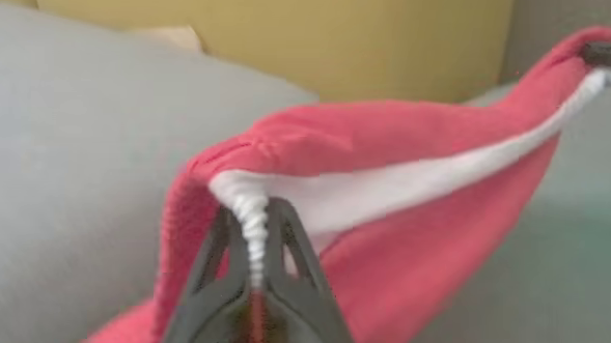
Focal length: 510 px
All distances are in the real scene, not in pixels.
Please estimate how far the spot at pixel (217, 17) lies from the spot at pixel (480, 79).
~41.9 cm
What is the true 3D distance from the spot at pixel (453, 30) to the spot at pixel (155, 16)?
~55.3 cm
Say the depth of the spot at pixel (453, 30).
~66.9 cm
